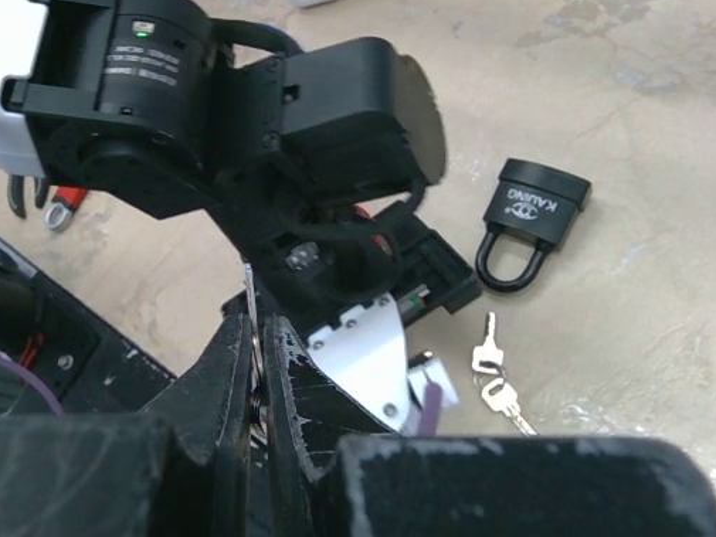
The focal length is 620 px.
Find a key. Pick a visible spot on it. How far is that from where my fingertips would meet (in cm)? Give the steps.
Where the fingertips would meet: pixel (260, 337), depth ≈ 14.8 cm
Key: pixel (488, 354), depth ≈ 40.2 cm
Ahead = object depth - fingertip depth = 40.2 - 14.8 = 25.4 cm
Right of the fingertips ≈ 14.6 cm
Down from the fingertips ≈ 5.7 cm
Distance = √(ahead² + right² + down²) = √(25.4² + 14.6² + 5.7²) = 29.8 cm
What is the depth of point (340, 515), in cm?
3.5
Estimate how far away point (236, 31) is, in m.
0.267
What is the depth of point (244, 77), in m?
0.256
